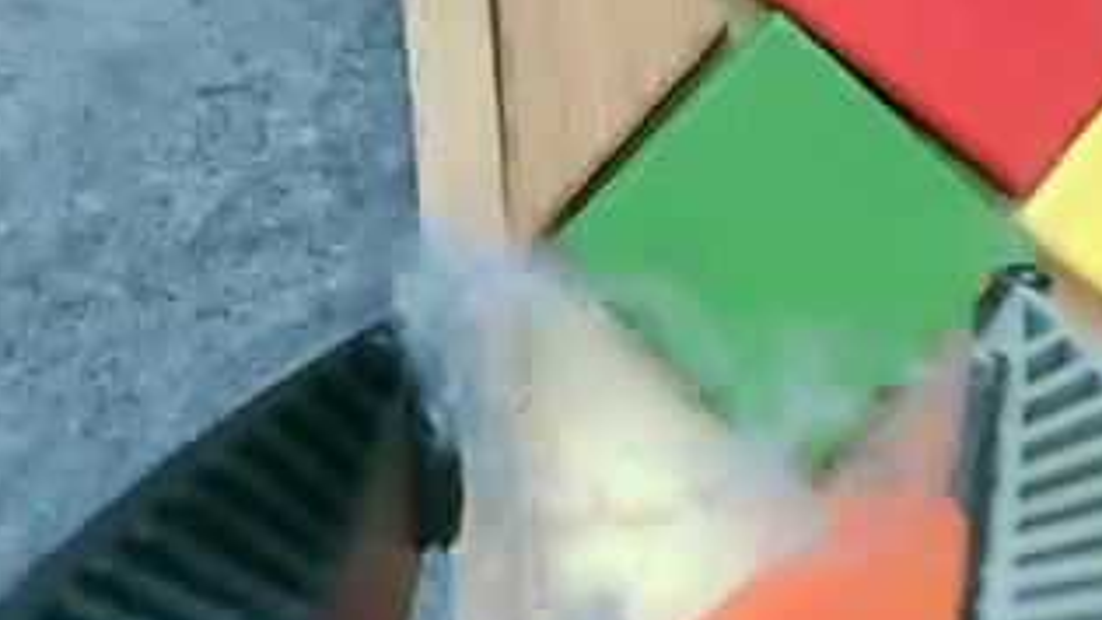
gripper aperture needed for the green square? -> About 4 cm.
